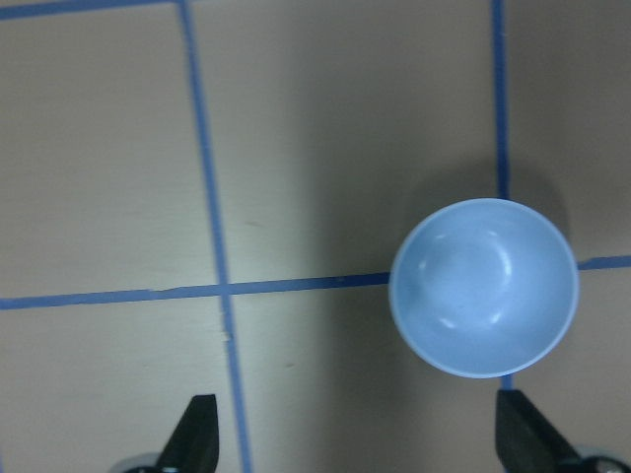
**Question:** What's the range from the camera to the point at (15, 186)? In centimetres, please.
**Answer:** Estimated at 42.1 centimetres.

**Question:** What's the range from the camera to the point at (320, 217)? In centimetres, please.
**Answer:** Estimated at 41.8 centimetres.

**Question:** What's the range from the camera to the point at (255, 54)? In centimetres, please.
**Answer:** Estimated at 39.8 centimetres.

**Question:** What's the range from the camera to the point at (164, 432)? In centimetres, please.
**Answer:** Estimated at 45.3 centimetres.

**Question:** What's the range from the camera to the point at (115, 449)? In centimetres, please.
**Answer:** Estimated at 45.7 centimetres.

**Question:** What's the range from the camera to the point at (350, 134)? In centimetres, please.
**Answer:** Estimated at 40.6 centimetres.

